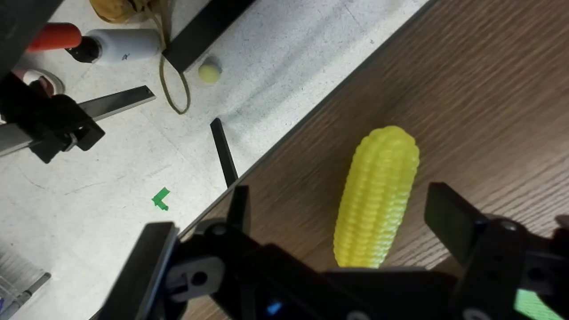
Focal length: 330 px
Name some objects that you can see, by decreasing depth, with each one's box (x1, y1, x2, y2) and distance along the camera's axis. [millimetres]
- green object: [152, 187, 170, 211], 1112 mm
- yellow ball: [198, 64, 220, 84], 921 mm
- white plastic bottle: [67, 29, 161, 65], 666 mm
- yellow corn cob: [334, 126, 419, 268], 171 mm

